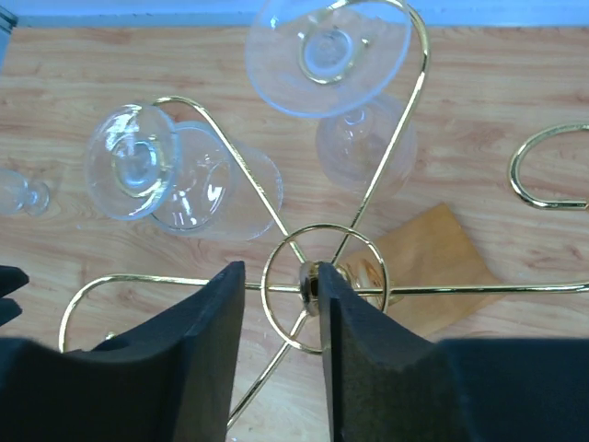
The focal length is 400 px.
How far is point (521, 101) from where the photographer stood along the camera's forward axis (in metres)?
0.46

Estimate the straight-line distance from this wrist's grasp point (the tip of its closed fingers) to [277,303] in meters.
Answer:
0.37

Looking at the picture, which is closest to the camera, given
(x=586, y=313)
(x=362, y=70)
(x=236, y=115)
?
(x=362, y=70)

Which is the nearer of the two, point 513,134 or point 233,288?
point 233,288

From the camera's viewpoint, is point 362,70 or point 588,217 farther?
point 588,217

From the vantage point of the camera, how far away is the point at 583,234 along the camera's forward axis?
16.46 inches

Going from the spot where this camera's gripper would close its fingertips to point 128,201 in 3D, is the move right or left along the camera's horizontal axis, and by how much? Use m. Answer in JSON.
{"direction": "left", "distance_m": 0.075}

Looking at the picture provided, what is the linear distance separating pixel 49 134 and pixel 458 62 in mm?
658

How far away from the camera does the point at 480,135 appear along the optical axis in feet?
1.53

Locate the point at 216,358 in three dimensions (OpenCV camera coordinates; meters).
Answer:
(-0.020, 0.036, 0.104)

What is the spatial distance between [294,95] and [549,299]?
0.40 meters

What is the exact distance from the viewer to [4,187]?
0.59 metres

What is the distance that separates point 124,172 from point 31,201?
555 millimetres

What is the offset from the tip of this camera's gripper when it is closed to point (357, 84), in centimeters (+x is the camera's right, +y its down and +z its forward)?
(3.1, -7.5, 1.2)

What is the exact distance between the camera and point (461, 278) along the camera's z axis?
430mm

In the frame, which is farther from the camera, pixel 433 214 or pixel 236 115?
pixel 236 115

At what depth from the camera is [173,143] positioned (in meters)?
0.19

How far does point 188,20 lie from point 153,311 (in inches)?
17.92

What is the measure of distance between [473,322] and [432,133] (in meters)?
0.23

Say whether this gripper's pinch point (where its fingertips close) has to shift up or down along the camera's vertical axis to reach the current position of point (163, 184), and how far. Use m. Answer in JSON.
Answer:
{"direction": "up", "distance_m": 0.036}

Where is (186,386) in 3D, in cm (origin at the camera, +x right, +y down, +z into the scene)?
(-2.1, 3.2, 7.7)

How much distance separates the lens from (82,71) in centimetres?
68.1

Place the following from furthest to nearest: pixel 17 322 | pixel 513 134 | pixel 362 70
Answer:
pixel 17 322, pixel 513 134, pixel 362 70

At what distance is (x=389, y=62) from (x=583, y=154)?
1.283ft

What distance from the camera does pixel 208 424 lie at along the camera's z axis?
0.314ft

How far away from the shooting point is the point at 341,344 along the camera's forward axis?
0.09 meters

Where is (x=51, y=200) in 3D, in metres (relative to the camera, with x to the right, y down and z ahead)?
(-0.402, -0.034, 0.653)
